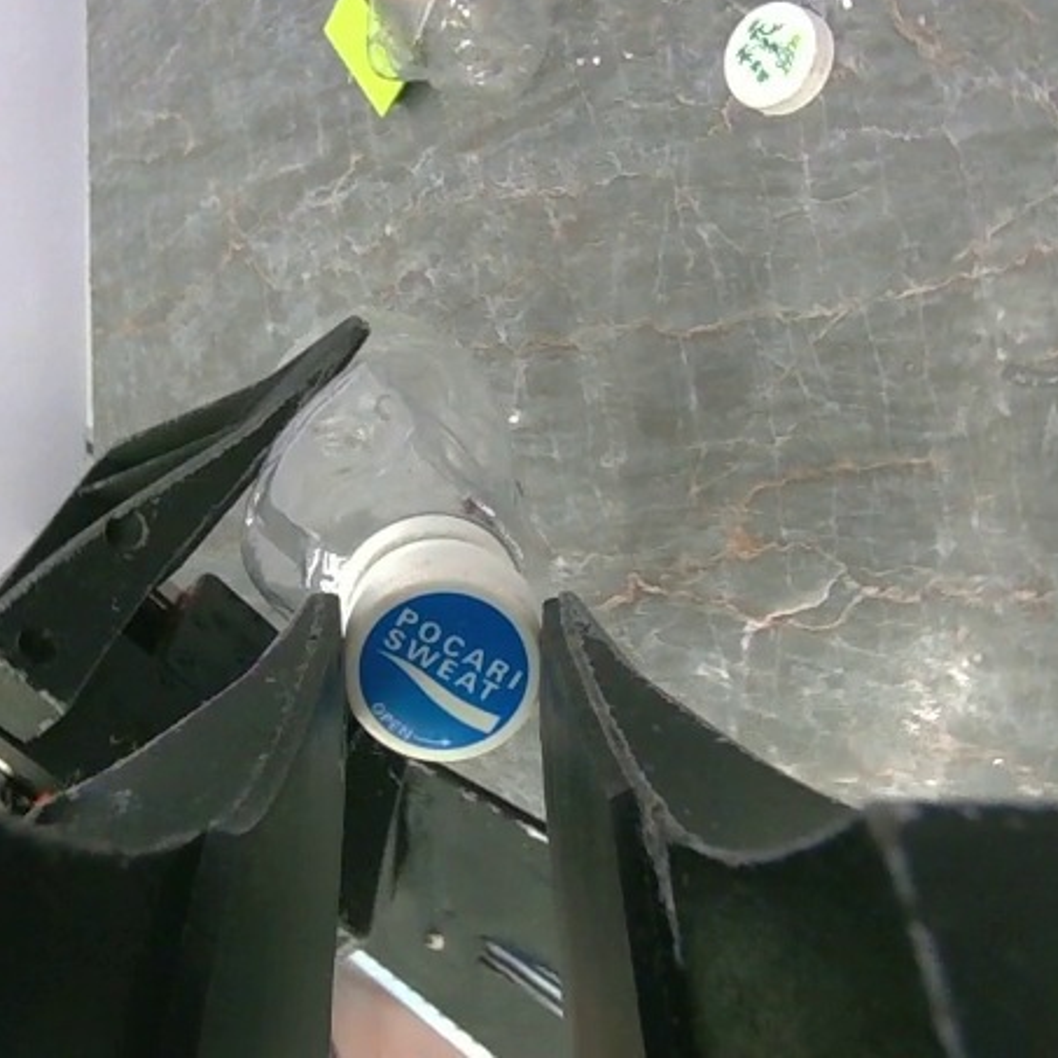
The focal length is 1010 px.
Q1. Which way, rightward or leftward in the camera's view, must the white cap at <776, 47> be slid to knock into the bottle at <426, 578>?
A1. Leftward.

Q2. If a crop box centered on the bottle at <426, 578> were slid until it was centered on the white cap at <776, 47>, would it slide left or right?
A2. Right.

